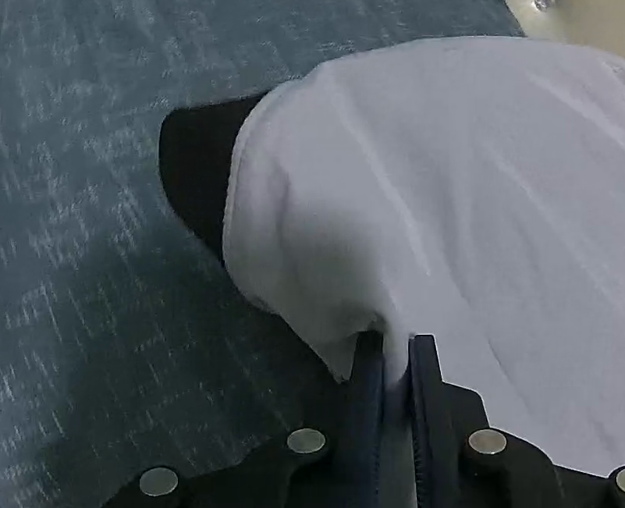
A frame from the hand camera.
The spot at (x=324, y=496): less than 97mm from camera?
Yes.
Give me the depth of the spot at (x=447, y=328). No need to be exact.
124mm.
Can you tell how far the spot at (x=368, y=19) is from the camera? No need to be exact.
278mm.
Length of the straight line joining the spot at (x=447, y=328) and the spot at (x=161, y=456)? No need to be exact.
100mm.
which of the spot at (x=267, y=25) and the spot at (x=161, y=456) does the camera see from farther away
The spot at (x=267, y=25).
Length of the straight line joining the spot at (x=267, y=25) and the spot at (x=324, y=496)? No need to be exact.
236mm.
How far does the camera sit from the spot at (x=480, y=86)? No need to be exact.
151mm.
